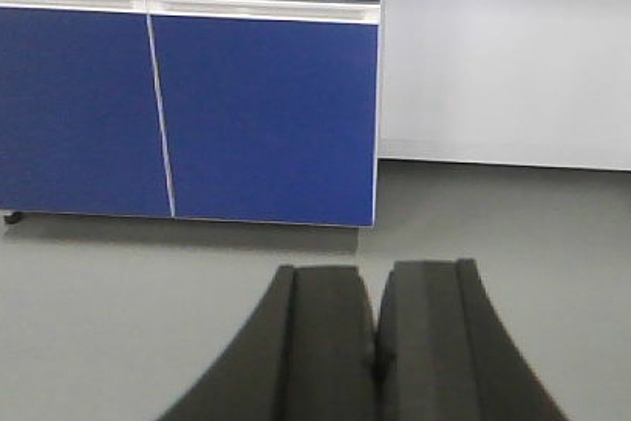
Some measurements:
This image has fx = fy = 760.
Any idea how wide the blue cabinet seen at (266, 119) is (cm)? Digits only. 37.3
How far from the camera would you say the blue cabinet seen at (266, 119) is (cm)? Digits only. 135.9
